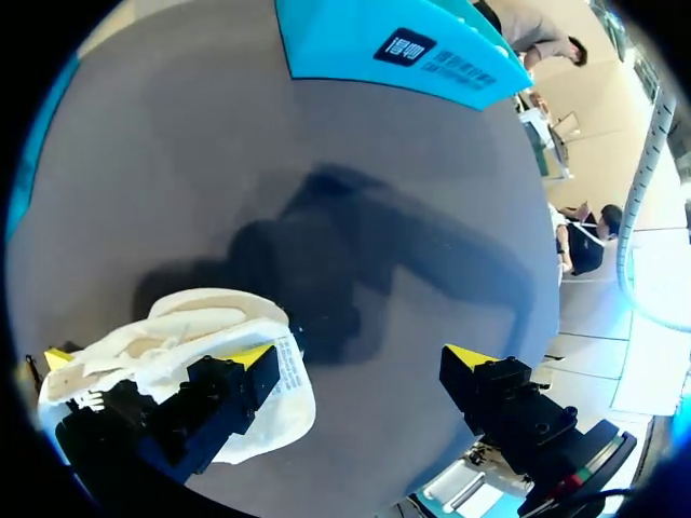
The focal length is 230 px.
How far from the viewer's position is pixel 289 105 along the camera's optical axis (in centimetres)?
17.5

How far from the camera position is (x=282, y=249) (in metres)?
0.177

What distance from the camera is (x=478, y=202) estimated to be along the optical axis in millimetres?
296

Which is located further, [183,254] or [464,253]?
[464,253]

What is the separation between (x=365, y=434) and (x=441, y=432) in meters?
0.146

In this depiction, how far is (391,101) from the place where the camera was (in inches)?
9.03

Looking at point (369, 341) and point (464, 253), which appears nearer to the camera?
point (369, 341)

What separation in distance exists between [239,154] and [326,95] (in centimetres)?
11.5

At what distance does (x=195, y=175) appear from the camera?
0.141 m

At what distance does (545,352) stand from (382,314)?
63.3 centimetres

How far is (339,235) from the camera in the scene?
7.86 inches

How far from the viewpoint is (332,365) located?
7.65 inches

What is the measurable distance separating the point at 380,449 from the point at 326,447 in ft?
0.254

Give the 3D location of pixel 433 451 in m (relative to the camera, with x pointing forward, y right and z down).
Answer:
(0.261, 0.117, 0.300)

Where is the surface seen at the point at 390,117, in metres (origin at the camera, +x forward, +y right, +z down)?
(0.227, 0.035, -0.176)

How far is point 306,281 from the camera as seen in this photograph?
186 millimetres

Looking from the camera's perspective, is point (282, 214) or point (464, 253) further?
point (464, 253)

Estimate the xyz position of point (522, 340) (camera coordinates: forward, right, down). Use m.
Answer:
(0.377, 0.344, 0.160)

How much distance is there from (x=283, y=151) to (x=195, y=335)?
6.34 inches

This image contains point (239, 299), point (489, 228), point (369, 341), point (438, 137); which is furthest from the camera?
point (489, 228)

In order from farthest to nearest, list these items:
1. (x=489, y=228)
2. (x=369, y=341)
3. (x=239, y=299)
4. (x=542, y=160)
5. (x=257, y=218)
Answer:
1. (x=542, y=160)
2. (x=489, y=228)
3. (x=369, y=341)
4. (x=257, y=218)
5. (x=239, y=299)

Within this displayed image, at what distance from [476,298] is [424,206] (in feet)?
0.496

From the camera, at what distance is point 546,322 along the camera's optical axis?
46.5 cm
